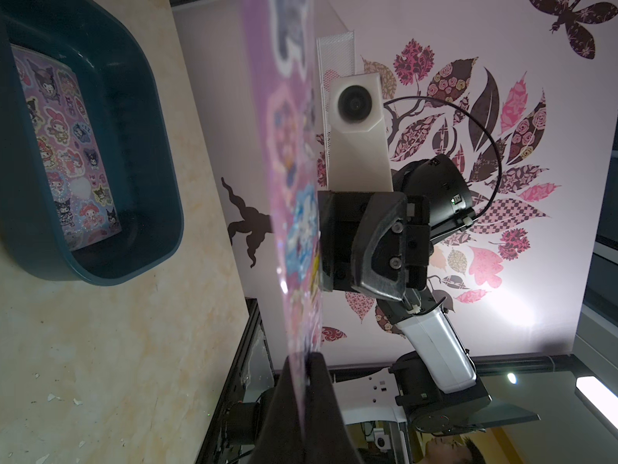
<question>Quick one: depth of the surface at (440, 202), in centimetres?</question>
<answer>Roughly 24.0 centimetres from the viewpoint.</answer>
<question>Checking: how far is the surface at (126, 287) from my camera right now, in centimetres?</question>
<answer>Roughly 31.6 centimetres from the viewpoint.</answer>
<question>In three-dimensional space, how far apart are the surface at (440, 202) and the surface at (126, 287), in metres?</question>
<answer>The distance is about 0.367 metres.</answer>
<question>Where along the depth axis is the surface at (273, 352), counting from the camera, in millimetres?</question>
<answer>About 886 millimetres.</answer>
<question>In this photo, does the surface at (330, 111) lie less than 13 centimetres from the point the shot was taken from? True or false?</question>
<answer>False</answer>
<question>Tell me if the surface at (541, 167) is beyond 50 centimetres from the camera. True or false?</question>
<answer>True</answer>
